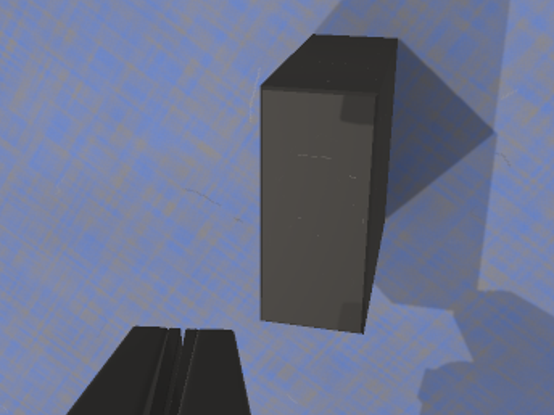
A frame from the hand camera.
Does the direction the gripper faces take it within 3.6 cm of the surface at column 289, row 106? Format: JSON
Answer:
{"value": true}
If we only count the gripper's forward direction, how far is the box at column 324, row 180 from the fingertips? Measure in centimeters. Format: JSON
Answer:
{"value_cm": 5.7}
which way to nudge the arm for the box, left or right
Format: JSON
Answer:
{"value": "right"}
In the left-right direction, how far is the surface at column 266, row 115 from the fingers? Measure in centimeters. Format: JSON Positive means left.
Answer:
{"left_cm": -1.1}
